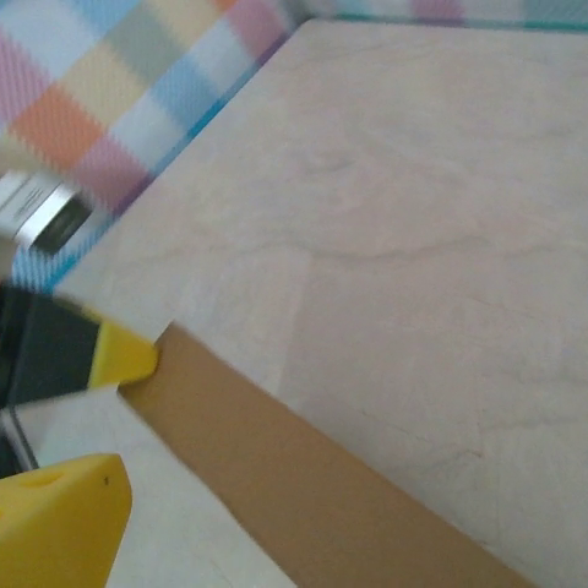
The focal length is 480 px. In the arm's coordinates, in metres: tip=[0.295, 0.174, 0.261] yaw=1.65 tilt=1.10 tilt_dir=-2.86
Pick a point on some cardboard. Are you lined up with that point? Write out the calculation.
Cardboard: pixel (332, 521)
Where the gripper would land if it went straight down: (478, 545)
Gap right in the image ≈ -0.057 m
Gap up in the image ≈ 0.012 m
Image right, in the arm's axes = (cos(yaw), sin(yaw)) = (cos(1.65), sin(1.65)) = (-0.079, 0.997)
Image up, in the arm's axes = (-sin(yaw), cos(yaw)) = (-0.997, -0.079)
Move = gap right × image right + gap up × image up = -0.057 × (-0.079, 0.997) + 0.012 × (-0.997, -0.079) = (-0.007, -0.058) m
Target = tip + move = (0.295, 0.174) + (-0.007, -0.058) = (0.288, 0.116) m
Length of the move = √((-0.007)² + (-0.058)²) = 0.058 m
Lined up (within 0.02 m)? 0.058 ≥ 0.02, so no
